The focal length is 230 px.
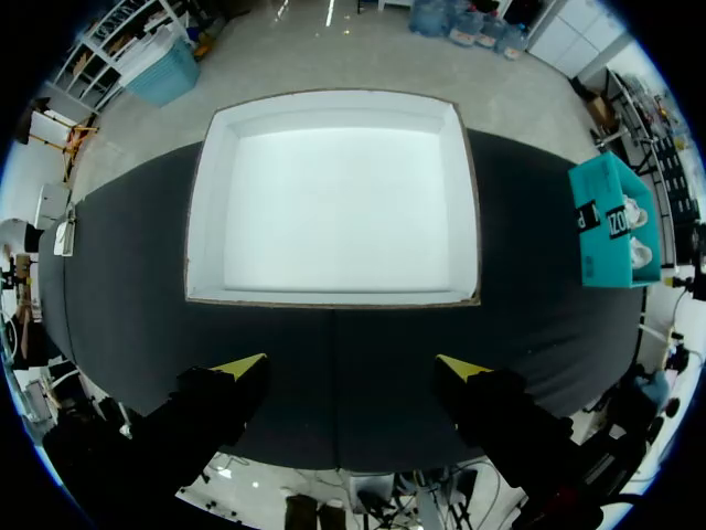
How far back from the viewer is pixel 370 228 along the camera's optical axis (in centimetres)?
34.9

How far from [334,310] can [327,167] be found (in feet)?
0.751

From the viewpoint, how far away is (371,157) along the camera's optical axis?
1.145 ft

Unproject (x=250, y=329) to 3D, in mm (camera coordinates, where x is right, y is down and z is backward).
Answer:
(-170, 97, -351)

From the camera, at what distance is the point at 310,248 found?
349mm

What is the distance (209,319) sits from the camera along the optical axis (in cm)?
35.1

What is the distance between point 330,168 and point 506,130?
1.354ft

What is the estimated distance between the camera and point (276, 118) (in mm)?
313

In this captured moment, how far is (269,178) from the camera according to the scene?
0.350 m

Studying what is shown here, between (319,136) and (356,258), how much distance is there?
222mm

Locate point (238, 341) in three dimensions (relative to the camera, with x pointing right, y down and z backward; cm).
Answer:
(-19.6, 12.1, -35.1)

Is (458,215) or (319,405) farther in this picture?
(319,405)

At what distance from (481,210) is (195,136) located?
0.622m

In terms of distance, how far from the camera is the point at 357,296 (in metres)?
0.323

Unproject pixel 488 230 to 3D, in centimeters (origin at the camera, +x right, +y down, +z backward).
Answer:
(23.2, -7.0, -35.0)

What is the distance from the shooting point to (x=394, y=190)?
34.9cm

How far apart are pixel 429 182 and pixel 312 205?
0.193 metres

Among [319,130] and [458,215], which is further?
[319,130]

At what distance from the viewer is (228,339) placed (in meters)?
0.351

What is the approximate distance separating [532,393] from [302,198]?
2.000 ft

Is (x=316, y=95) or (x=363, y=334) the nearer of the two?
(x=316, y=95)
